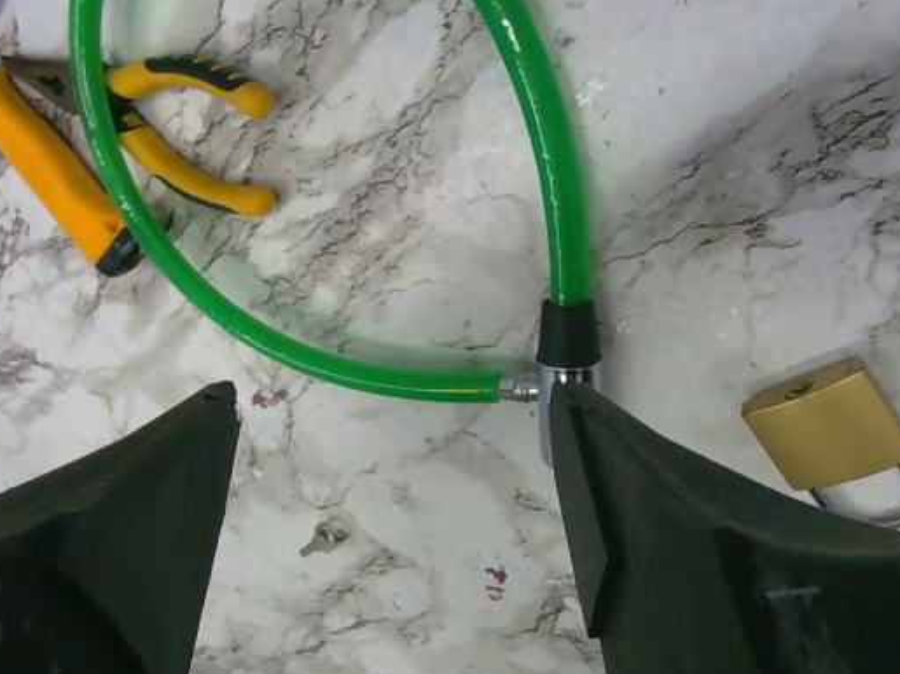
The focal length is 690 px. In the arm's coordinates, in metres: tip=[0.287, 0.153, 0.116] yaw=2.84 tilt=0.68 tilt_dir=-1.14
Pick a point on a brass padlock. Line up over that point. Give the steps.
Brass padlock: at (827, 423)
Going straight down, the gripper lands at: (542, 278)
Gap right in the image: about 0.088 m
Gap up in the image: about -0.032 m
Image right, in the arm's axes = (cos(yaw), sin(yaw)) = (cos(2.84), sin(2.84)) = (-0.955, 0.297)
Image up, in the arm's axes = (-sin(yaw), cos(yaw)) = (-0.297, -0.955)
Move = gap right * image right + gap up * image up = 0.088 * (-0.955, 0.297) + (-0.032) * (-0.297, -0.955) = (-0.075, 0.057) m
Goal = tip + move = (0.287, 0.153) + (-0.075, 0.057) = (0.212, 0.210) m
Length of the move = sqrt((-0.075)^2 + 0.057^2) = 0.094 m
Lined up before moving (within 0.02 m)? 0.094 >= 0.02, so no
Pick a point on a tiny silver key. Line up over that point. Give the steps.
Tiny silver key: at (329, 533)
Going straight down, the gripper lands at: (542, 278)
Gap right in the image: about -0.110 m
Gap up in the image: about -0.156 m
Image right, in the arm's axes = (cos(yaw), sin(yaw)) = (cos(2.84), sin(2.84)) = (-0.955, 0.297)
Image up, in the arm's axes = (-sin(yaw), cos(yaw)) = (-0.297, -0.955)
Move = gap right * image right + gap up * image up = -0.110 * (-0.955, 0.297) + (-0.156) * (-0.297, -0.955) = (0.151, 0.116) m
Goal = tip + move = (0.287, 0.153) + (0.151, 0.116) = (0.438, 0.269) m
Length of the move = sqrt(0.151^2 + 0.116^2) = 0.190 m
Lined up before moving (within 0.02 m)? 0.190 >= 0.02, so no
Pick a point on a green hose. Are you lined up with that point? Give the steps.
Green hose: at (395, 379)
Going straight down, the gripper lands at: (542, 278)
Gap right in the image: about -0.056 m
Gap up in the image: about -0.049 m
Image right, in the arm's axes = (cos(yaw), sin(yaw)) = (cos(2.84), sin(2.84)) = (-0.955, 0.297)
Image up, in the arm's axes = (-sin(yaw), cos(yaw)) = (-0.297, -0.955)
Move = gap right * image right + gap up * image up = -0.056 * (-0.955, 0.297) + (-0.049) * (-0.297, -0.955) = (0.068, 0.030) m
Goal = tip + move = (0.287, 0.153) + (0.068, 0.030) = (0.355, 0.183) m
Length of the move = sqrt(0.068^2 + 0.030^2) = 0.074 m
Lined up (within 0.02 m)? 0.074 >= 0.02, so no
